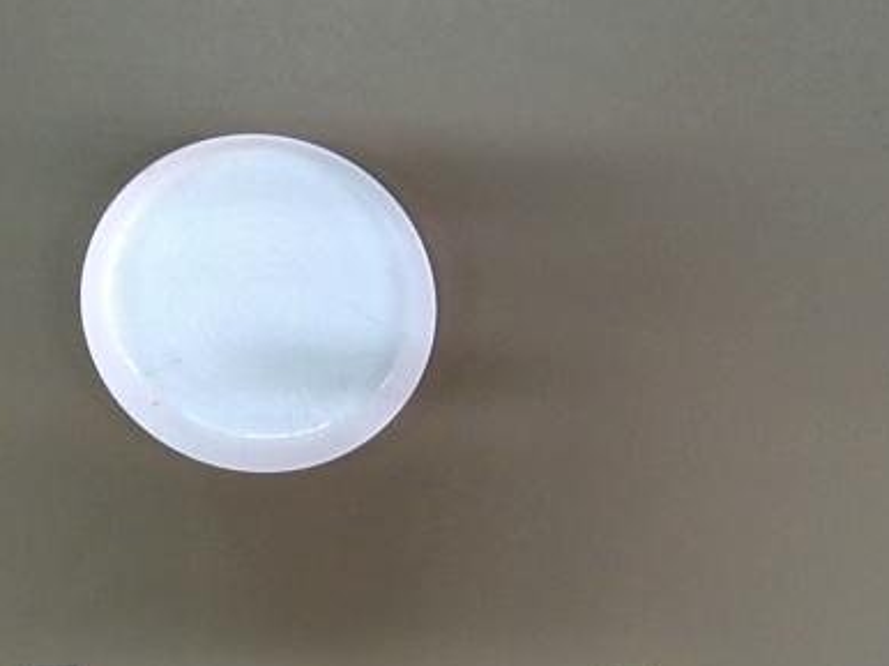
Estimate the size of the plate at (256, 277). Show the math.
Physical size ≈ 18.3 cm
Edges: (81, 303), (434, 303)
Apparent size = 434 - 81 = 353 px
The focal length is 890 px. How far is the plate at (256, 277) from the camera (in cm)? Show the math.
Distance from the camera = focal length * physical size / apparent size = 890 * 18.3 / 353 = 46.1 cm
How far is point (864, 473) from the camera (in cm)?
54.4
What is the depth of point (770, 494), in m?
0.546
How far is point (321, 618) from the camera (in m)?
0.557
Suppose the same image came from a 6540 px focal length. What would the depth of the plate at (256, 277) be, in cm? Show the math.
Distance from the camera = focal length * physical size / apparent size = 6540 * 18.3 / 353 = 339.0 cm
